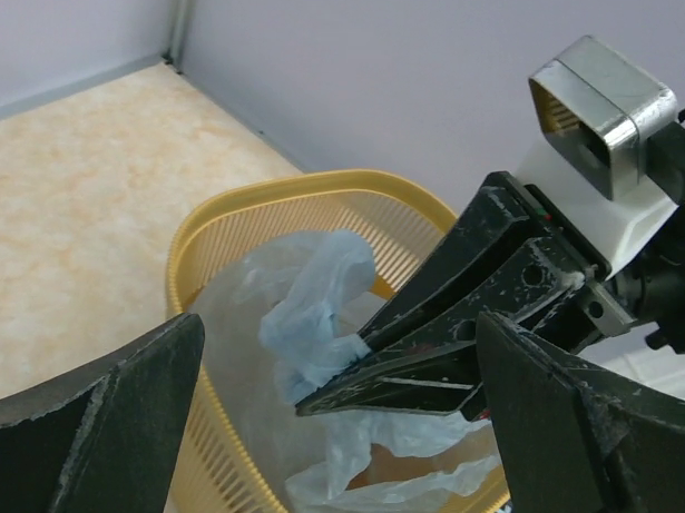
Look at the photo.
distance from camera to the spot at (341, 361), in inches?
About 7.9 inches.
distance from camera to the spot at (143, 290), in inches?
About 22.6 inches.
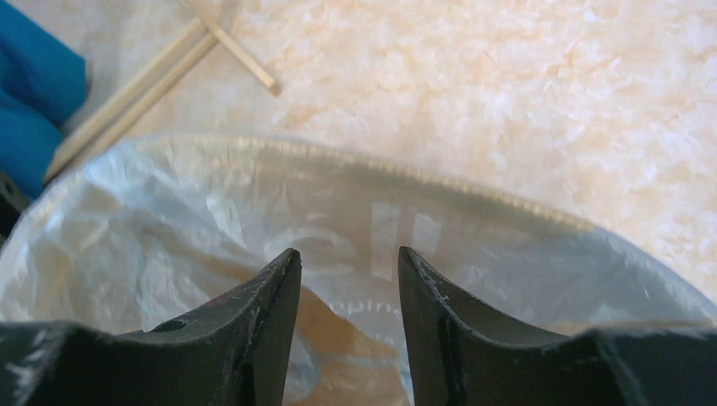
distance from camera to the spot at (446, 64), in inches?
About 17.5 inches.
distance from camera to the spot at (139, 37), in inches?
About 21.3 inches.
